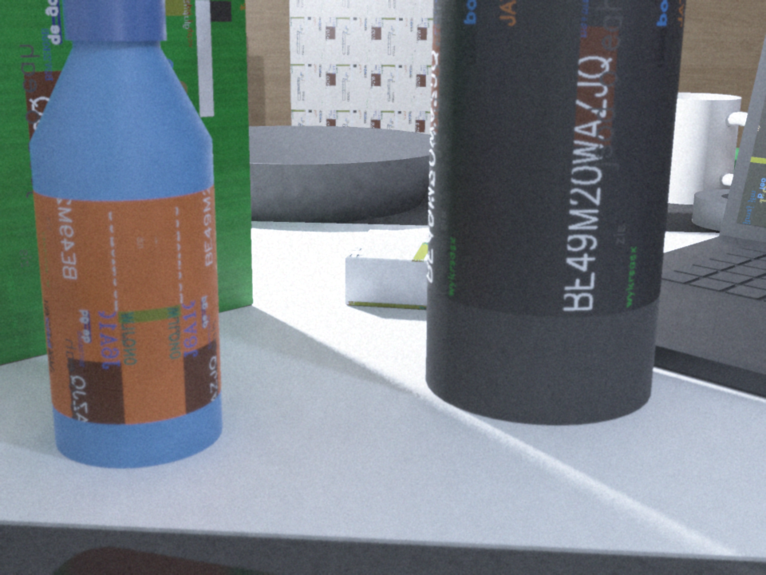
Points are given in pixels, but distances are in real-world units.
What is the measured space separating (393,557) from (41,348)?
21.1 centimetres

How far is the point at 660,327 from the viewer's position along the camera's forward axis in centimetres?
41.2

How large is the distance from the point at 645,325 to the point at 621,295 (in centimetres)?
2.1

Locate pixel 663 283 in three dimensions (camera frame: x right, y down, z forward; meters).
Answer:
(0.140, -0.002, 0.483)

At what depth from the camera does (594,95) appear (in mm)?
311

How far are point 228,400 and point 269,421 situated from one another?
2.6 cm

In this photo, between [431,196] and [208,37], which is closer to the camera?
[431,196]

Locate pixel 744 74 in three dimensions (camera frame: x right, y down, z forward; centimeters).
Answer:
(106.3, -62.6, 285.7)

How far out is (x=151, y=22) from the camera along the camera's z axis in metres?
0.289

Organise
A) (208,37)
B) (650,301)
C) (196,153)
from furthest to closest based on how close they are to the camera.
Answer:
1. (208,37)
2. (650,301)
3. (196,153)

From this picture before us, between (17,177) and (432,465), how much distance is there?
0.202 m

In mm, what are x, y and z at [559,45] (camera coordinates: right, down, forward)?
(56, -77, 307)

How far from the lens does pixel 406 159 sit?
675mm

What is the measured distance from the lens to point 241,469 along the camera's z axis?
0.306m

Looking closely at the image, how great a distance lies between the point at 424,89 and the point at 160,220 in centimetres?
159.4

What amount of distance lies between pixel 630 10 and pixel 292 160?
0.578 meters

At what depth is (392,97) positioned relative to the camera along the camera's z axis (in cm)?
184.3

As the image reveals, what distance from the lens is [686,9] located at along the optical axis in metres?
2.770

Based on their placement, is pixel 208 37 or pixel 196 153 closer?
pixel 196 153

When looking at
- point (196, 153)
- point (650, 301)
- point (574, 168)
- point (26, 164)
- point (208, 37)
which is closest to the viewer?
point (196, 153)

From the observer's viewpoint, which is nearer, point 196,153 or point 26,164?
point 196,153

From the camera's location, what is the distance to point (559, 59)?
0.308 m

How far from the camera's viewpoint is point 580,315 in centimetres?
33.1
